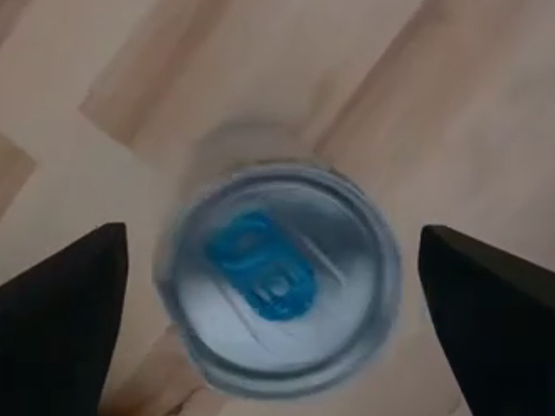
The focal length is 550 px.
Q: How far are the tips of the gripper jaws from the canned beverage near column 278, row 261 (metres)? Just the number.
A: 0.003
